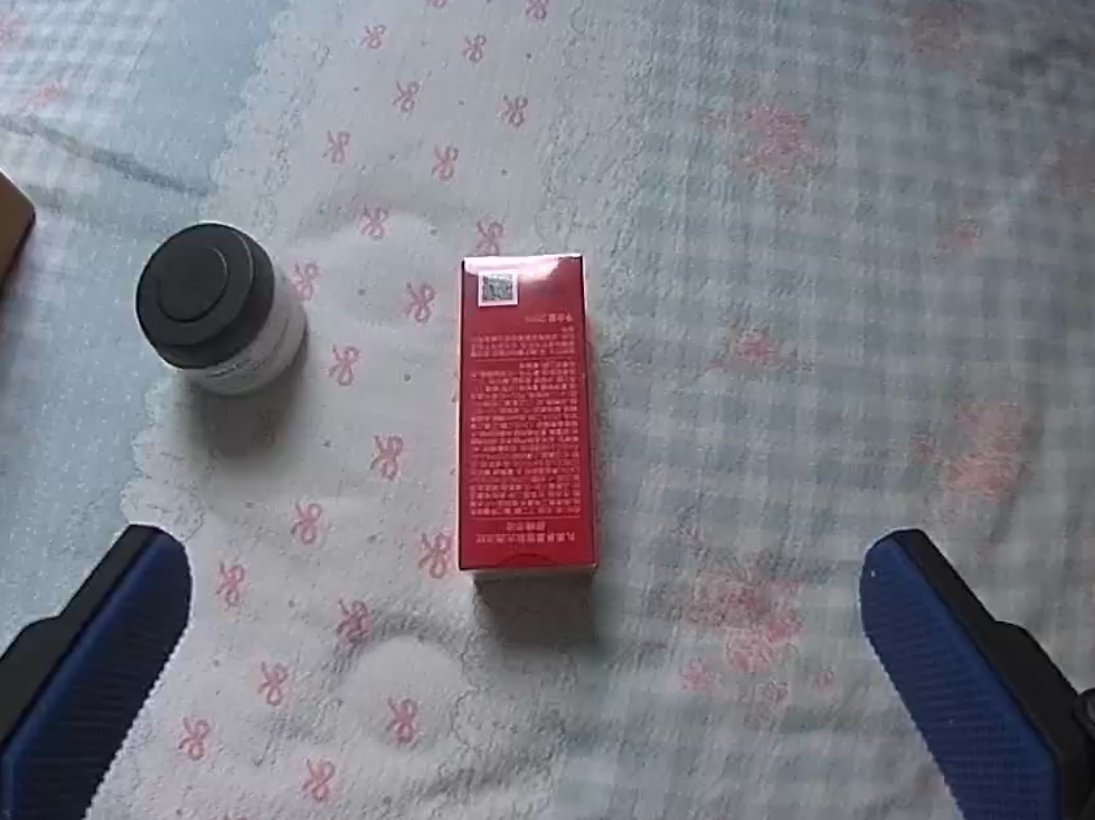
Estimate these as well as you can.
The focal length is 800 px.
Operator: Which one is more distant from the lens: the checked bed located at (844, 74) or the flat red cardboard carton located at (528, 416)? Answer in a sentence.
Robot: I think the checked bed.
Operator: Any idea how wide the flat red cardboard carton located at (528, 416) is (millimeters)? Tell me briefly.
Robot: The flat red cardboard carton located at (528, 416): about 40 millimetres.
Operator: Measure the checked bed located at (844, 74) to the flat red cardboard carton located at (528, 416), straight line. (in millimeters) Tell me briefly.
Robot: Straight line: 212 millimetres.
